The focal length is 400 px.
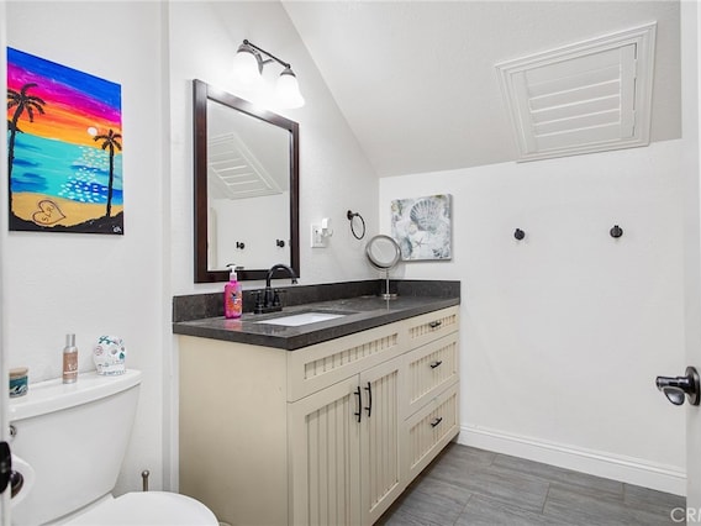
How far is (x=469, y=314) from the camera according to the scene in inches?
100

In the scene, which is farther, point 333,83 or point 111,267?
point 333,83

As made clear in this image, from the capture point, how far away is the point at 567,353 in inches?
88.6

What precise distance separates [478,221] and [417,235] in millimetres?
403

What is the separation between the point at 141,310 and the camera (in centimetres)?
146

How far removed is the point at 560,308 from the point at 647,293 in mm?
408

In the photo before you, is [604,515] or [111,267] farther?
[604,515]

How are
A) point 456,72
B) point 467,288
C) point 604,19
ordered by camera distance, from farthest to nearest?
point 467,288 > point 456,72 > point 604,19

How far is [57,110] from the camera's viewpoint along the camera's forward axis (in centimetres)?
124

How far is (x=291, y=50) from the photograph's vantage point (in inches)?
83.3

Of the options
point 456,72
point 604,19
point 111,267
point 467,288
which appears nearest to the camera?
point 111,267

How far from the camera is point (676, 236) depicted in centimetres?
198

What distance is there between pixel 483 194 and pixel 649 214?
854mm

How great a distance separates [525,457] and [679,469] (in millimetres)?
717

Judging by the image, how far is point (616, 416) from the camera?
2132 mm

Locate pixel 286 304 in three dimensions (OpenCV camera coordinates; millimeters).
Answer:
(-325, 211, 2042)

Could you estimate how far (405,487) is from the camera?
6.21 feet

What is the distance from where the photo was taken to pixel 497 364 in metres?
2.44

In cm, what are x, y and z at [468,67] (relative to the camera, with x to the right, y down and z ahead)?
(60, -99, 202)

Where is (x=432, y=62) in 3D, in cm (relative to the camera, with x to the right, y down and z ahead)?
(42, -103, 205)

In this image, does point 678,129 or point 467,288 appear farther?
point 467,288

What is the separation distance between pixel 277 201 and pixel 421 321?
0.96 m

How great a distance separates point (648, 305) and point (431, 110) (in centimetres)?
155
